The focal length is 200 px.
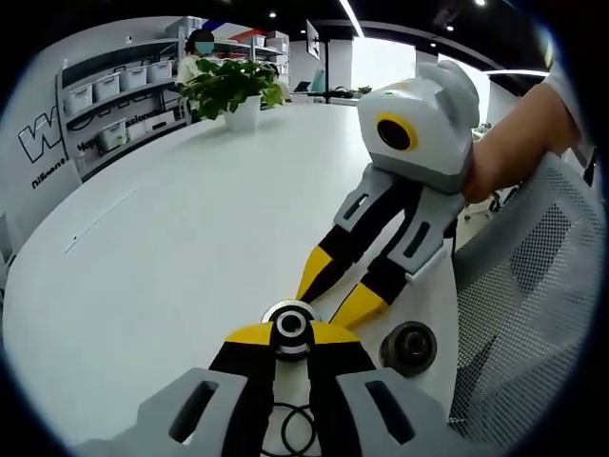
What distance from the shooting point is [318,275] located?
145 mm

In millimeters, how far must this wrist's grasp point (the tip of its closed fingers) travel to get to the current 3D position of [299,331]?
8

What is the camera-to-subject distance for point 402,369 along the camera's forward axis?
9.9cm

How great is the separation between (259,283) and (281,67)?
4602 mm

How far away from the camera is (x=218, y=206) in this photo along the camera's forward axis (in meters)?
0.267

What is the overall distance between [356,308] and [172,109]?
2997 millimetres

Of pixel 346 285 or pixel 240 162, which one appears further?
pixel 240 162

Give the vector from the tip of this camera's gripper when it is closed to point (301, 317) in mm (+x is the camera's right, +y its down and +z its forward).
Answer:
(-4, -2, 9)

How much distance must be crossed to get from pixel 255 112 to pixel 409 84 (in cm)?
69.4

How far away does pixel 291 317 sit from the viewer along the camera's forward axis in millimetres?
126

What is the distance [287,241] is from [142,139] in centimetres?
225.4

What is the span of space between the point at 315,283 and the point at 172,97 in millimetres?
3016

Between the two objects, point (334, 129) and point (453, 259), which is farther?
point (334, 129)

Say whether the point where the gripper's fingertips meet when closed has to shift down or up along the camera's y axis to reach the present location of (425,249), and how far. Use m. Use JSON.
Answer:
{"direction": "up", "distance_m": 0.048}

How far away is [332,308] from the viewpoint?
15.4 centimetres

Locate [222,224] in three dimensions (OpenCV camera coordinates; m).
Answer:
(-0.098, -0.009, 0.237)

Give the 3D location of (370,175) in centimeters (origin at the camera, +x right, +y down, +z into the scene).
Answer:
(5.7, -4.6, 15.4)

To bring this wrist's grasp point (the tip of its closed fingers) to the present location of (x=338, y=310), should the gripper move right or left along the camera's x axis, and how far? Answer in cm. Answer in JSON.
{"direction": "right", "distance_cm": 2.1}

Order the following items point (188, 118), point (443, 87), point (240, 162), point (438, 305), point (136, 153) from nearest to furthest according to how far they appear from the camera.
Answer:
1. point (443, 87)
2. point (438, 305)
3. point (240, 162)
4. point (136, 153)
5. point (188, 118)

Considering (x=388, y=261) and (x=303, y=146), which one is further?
(x=303, y=146)

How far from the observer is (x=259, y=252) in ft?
0.662

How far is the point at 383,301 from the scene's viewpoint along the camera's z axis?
0.355 ft

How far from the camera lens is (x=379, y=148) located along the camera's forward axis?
0.122 m

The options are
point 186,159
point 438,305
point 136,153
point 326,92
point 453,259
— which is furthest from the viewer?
point 326,92

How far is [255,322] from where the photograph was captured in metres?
0.145

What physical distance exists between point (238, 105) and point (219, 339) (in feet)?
2.266

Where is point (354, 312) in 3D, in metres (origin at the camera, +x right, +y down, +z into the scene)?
(0.033, 0.050, 0.115)
